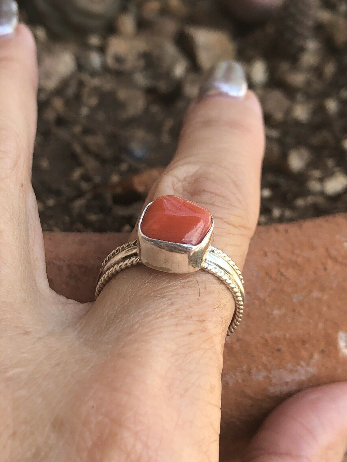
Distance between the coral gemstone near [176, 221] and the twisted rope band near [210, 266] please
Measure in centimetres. 1 centimetre
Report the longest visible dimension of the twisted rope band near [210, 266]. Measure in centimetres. 2 centimetres
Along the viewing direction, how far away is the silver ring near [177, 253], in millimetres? 91 millimetres
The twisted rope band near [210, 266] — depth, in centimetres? 10 centimetres
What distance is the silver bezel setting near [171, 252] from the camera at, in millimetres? 91 millimetres
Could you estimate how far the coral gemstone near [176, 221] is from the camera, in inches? 4 inches
